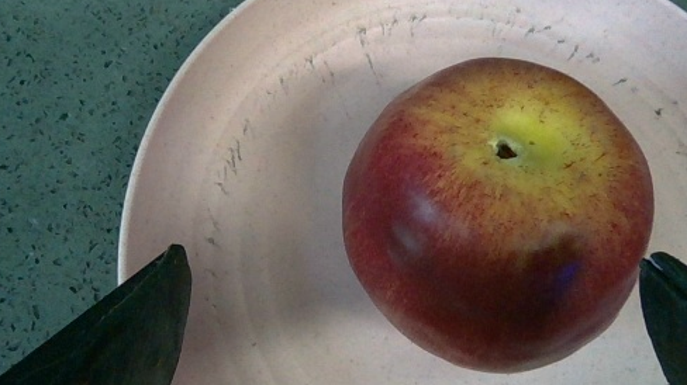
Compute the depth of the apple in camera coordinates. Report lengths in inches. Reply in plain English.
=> The camera is 4.7 in from the apple.
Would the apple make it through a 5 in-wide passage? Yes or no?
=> Yes
